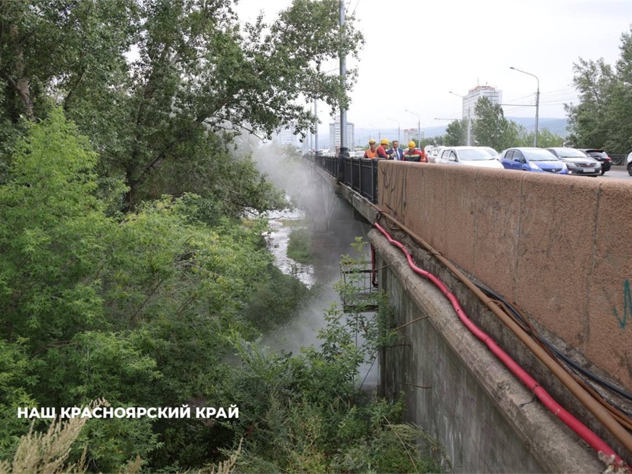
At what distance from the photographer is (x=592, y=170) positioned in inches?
883

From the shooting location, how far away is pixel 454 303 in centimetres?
527

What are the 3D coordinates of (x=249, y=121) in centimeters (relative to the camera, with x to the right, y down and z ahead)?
(-229, -398, 1785)

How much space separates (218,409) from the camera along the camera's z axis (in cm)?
859

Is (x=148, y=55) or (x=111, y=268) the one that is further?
(x=148, y=55)

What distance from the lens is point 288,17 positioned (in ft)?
58.4

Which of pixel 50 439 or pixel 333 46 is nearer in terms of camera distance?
pixel 50 439

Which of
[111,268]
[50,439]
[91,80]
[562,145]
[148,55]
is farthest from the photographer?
[562,145]

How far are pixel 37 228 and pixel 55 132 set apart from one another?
1607 mm

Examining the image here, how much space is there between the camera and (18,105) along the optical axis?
1214 cm

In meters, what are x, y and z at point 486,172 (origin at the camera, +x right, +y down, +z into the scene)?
(1.69, -0.64, 5.06)

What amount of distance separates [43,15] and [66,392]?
8.65 meters

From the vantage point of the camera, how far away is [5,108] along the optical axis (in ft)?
39.3

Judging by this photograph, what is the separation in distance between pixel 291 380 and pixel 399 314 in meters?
2.15

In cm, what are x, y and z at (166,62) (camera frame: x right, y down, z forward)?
(-490, -574, 1707)

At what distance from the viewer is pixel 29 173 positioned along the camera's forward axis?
24.0ft

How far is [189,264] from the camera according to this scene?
406 inches

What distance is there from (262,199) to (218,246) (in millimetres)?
10052

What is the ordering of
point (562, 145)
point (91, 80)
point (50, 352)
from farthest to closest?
point (562, 145) → point (91, 80) → point (50, 352)

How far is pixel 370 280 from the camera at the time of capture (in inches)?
500

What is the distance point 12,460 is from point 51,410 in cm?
130

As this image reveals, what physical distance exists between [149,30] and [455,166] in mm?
12795

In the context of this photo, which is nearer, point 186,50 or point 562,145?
point 186,50
